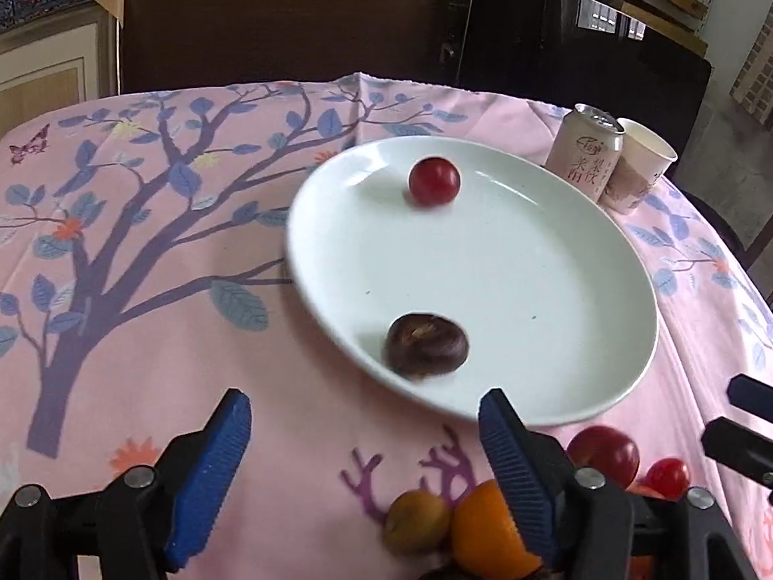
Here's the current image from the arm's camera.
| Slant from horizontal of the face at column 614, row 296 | 36 degrees |
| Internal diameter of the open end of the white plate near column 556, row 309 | 0.244 m |
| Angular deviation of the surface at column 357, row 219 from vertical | 73 degrees |
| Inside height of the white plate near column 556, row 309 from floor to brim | 0.031 m |
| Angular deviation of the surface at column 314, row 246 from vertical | 45 degrees |
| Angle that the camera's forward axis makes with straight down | 42 degrees |
